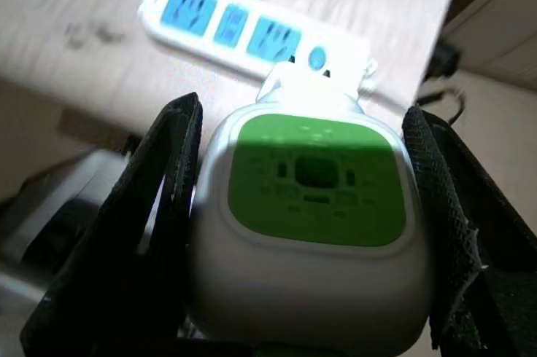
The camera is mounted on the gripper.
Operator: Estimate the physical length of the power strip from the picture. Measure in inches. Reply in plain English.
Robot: 6.8 in end to end.
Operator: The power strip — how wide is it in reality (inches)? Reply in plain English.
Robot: Approximately 2.2 in.
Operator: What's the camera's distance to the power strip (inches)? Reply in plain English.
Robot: Estimated at 13.5 in.
